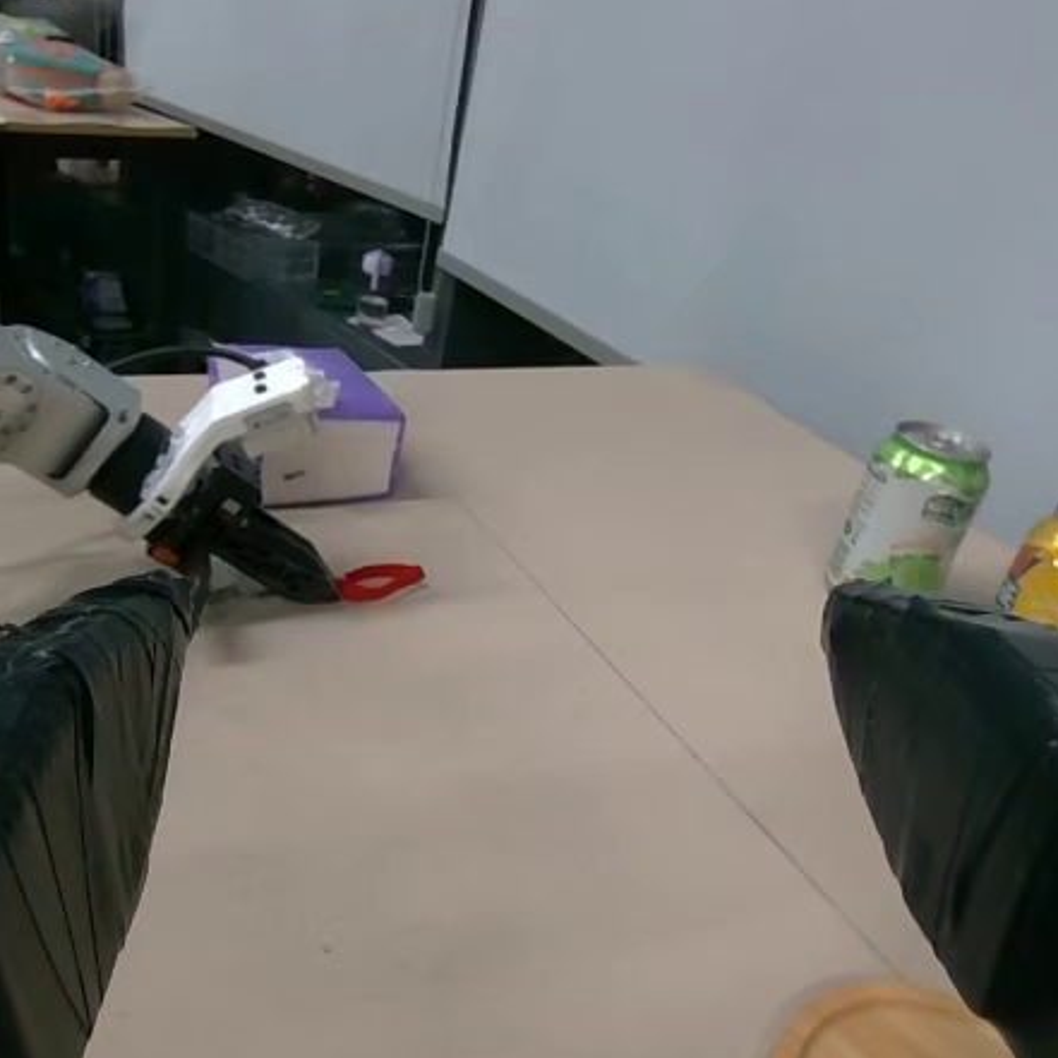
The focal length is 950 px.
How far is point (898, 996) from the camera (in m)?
0.323
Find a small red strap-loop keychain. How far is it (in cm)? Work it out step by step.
Location: (363, 586)
Edges: (341, 584), (418, 584)
Size in the image = 418 - 341 = 77 px
Actual size ~ 4.2 cm
Depth = focal length * actual size / size in the image = 950 * 4.2 / 77 = 51.8 cm
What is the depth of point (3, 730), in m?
0.064
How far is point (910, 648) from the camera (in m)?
0.082
